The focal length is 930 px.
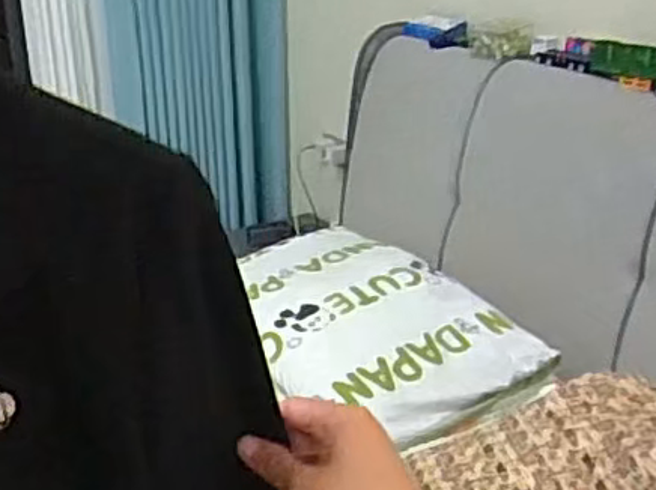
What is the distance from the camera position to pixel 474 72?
1861 millimetres

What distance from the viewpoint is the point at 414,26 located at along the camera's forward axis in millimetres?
2036

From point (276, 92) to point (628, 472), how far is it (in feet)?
6.500

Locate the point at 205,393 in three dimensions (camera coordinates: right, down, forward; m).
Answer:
(-0.061, 0.073, 0.456)

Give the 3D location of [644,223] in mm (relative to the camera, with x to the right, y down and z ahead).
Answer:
(491, -33, 1479)

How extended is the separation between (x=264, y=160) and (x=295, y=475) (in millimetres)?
2268

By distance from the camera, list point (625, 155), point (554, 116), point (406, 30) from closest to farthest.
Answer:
point (625, 155), point (554, 116), point (406, 30)

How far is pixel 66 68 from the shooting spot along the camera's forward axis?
2.515m

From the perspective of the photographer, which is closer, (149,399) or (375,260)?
(149,399)

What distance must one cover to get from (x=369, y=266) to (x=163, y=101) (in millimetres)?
1107

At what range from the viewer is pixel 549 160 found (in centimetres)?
167.1

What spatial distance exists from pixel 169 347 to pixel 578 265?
1275 mm

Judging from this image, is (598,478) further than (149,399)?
Yes

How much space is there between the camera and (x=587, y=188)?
5.174 ft

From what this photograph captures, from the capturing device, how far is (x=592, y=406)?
0.982 meters

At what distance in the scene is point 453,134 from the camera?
1.904 metres

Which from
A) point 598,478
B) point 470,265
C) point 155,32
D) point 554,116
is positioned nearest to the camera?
point 598,478

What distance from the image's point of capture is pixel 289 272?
65.84 inches

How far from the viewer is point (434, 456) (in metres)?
1.009

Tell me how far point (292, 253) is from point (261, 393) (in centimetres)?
129.1

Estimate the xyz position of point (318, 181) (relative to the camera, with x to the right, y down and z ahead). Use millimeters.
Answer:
(-27, -171, 2516)

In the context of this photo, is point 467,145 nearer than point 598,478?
No

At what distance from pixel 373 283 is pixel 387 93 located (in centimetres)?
61.2
